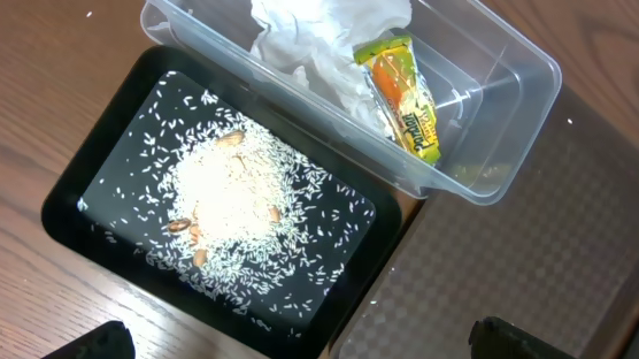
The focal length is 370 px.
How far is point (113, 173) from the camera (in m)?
0.337
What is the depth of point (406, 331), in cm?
40.2
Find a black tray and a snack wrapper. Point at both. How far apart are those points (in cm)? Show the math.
Black tray: pixel (85, 230), depth ≈ 33.6 cm
Snack wrapper: pixel (384, 58), depth ≈ 32.9 cm
Difference across the image ≈ 30.9 cm
Depth difference = 33.6 - 32.9 = 0.7 cm
Straight-line distance = sqrt(difference across the image^2 + depth difference^2) = sqrt(30.9^2 + 0.7^2) = 30.9 cm
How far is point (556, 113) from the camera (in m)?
0.419
